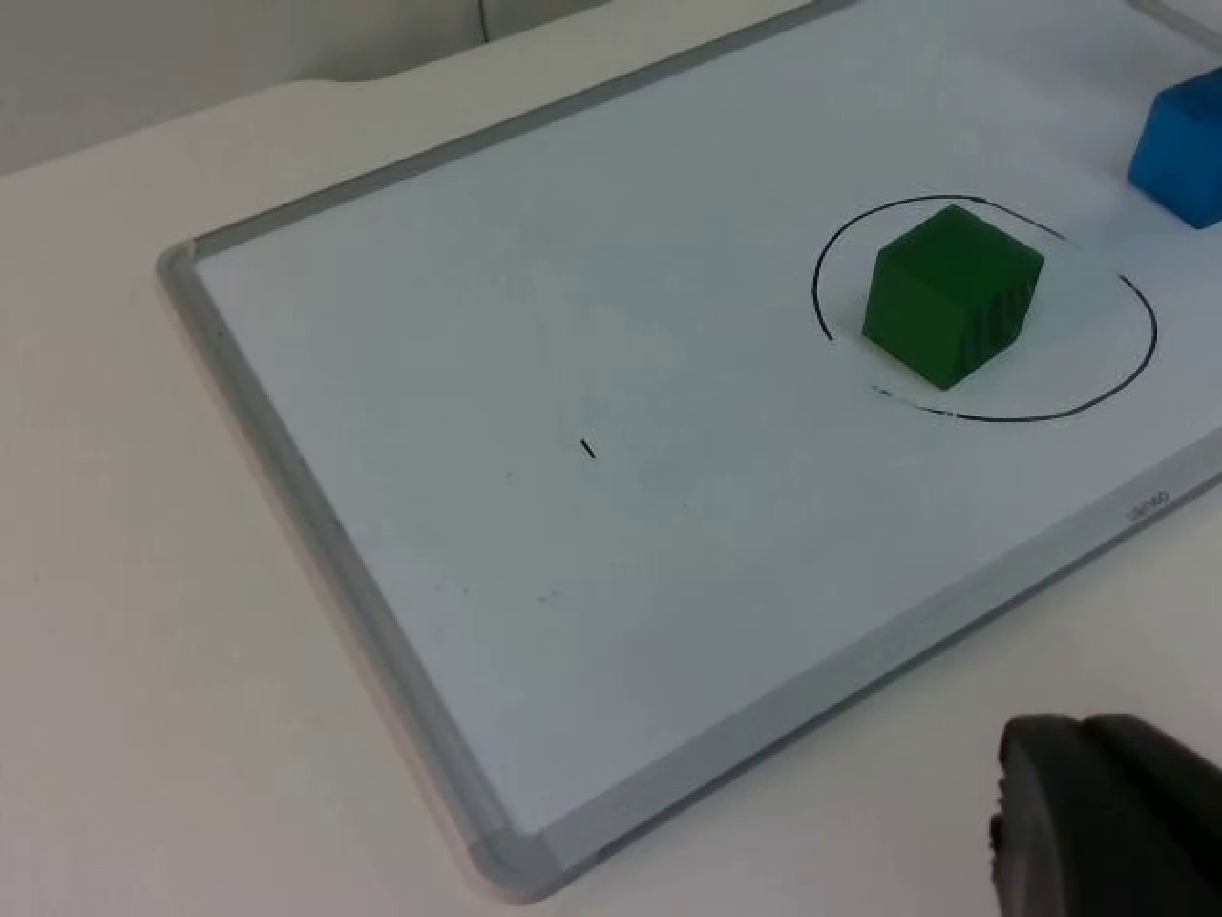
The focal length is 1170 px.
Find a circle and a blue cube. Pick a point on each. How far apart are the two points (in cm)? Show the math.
Circle: pixel (1089, 342), depth ~ 52.9 cm
Blue cube: pixel (1177, 163), depth ~ 56.8 cm
Offset in the image plane ~ 10.8 cm
Depth offset = 56.8 - 52.9 = 3.9 cm
Total distance = sqrt(offset in the image plane**2 + depth offset**2) = sqrt(10.8**2 + 3.9**2) = 11.5 cm
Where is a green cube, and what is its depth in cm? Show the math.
Pixel: (951, 287)
Edges: (903, 362), (992, 228)
Size in pixels = sqrt((992 - 903)**2 + (362 - 228)**2) = 161 px
True size ~ 6.6 cm
Distance from the camera = focal length * true size / size in pixels = 1170 * 6.6 / 161 = 48.0 cm
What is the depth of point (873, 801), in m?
0.40
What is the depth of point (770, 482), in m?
0.49
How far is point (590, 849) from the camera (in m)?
0.39
